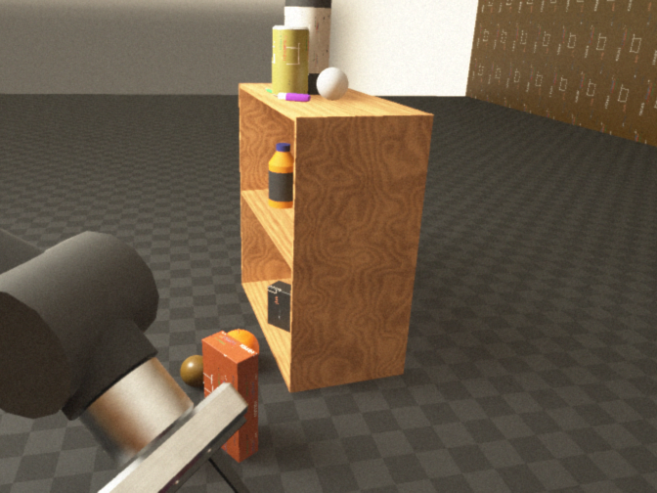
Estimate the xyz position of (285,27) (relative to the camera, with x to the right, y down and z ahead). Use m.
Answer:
(-0.075, -0.380, 0.949)

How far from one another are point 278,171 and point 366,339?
1.297 feet

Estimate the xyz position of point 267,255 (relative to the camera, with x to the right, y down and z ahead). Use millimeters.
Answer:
(-154, 23, 1365)

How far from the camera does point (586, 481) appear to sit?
2.727 feet

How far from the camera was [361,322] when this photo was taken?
0.980 meters

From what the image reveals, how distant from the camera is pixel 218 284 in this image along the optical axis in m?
1.375

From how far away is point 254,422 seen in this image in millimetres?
821

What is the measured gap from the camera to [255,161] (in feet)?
4.151

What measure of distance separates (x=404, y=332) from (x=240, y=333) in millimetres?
309

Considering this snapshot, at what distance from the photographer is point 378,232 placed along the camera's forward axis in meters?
0.922

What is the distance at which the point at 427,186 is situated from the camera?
2.314 meters

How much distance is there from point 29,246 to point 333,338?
0.621 m

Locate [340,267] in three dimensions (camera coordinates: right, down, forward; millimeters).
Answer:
(20, 36, 923)

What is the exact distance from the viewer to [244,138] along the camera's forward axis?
4.056 ft

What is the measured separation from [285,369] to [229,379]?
0.271 m

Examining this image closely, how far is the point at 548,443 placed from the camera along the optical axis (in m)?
0.903

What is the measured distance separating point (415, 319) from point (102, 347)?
939 millimetres

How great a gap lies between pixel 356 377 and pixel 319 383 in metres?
0.073
